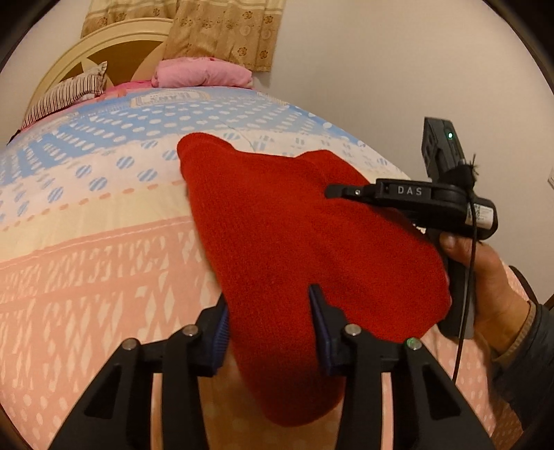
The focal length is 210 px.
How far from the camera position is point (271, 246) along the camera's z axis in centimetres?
13.5

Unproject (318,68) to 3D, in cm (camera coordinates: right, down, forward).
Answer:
(41.8, -148.7, 141.7)

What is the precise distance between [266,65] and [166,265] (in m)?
1.77

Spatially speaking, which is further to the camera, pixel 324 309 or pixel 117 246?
pixel 117 246

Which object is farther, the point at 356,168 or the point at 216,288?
the point at 356,168

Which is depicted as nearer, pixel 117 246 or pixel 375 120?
pixel 117 246

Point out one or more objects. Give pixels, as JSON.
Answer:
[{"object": "cream arched headboard", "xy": [114, 45]}]

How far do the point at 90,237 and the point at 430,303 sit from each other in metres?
0.32

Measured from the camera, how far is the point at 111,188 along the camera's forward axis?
0.680ft

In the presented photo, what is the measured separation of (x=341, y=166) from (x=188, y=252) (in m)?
0.20

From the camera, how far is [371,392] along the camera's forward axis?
0.04 meters

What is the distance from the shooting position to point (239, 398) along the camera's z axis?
0.10 metres

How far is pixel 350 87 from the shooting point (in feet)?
4.01

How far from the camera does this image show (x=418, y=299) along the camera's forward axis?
140 mm

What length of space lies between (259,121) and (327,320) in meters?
0.51

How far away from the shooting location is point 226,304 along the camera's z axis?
0.340ft

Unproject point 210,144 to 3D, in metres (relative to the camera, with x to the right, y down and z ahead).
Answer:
(-0.069, -0.105, 0.219)

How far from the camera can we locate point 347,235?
0.542 feet
